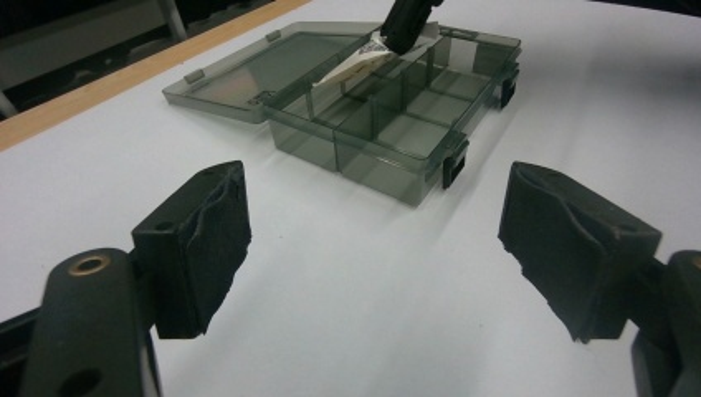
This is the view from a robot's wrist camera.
Find which of the spot at pixel 607,366 and the spot at pixel 321,105 lies farther from the camera. Answer in a sentence.
The spot at pixel 321,105 is farther.
Camera-to-spot at pixel 176,103 range? Answer in a sentence.
That's 0.337 metres.
How far is the spot at pixel 12,288 from where the picture was taken? Tell me briefly.
Roughly 0.203 metres.
Now determine: the spot at pixel 295,272 or the spot at pixel 88,209, which is farther from the camera? Answer in a sentence.
That's the spot at pixel 88,209.
Estimate depth: the spot at pixel 548,116. Tell me briefly.
Roughly 0.305 metres from the viewpoint.
Checking: how far is the spot at pixel 548,116 from the spot at pixel 295,272? Tell me briefly.
roughly 0.251 metres
